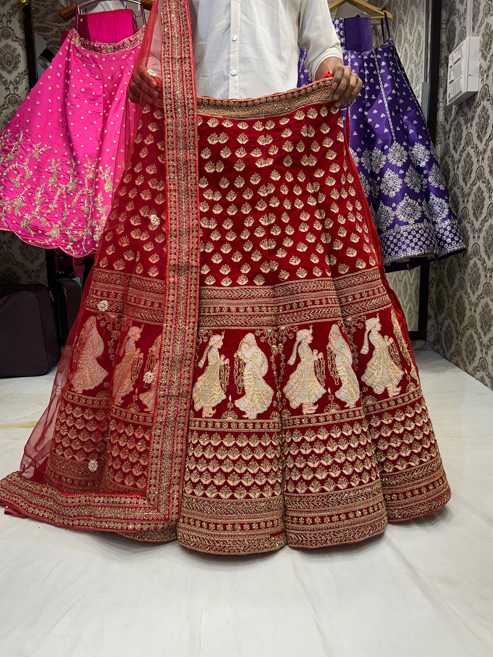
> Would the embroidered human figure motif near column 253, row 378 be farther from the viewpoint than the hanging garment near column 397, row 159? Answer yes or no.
No
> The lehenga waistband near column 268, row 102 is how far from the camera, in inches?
Approx. 61.8in
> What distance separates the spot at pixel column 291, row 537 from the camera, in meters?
Approx. 1.458m
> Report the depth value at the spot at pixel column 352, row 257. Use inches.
Approx. 62.1in
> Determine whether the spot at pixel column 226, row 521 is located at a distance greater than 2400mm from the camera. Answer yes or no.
No
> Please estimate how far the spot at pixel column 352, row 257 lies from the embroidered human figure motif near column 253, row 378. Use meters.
Approx. 0.372m
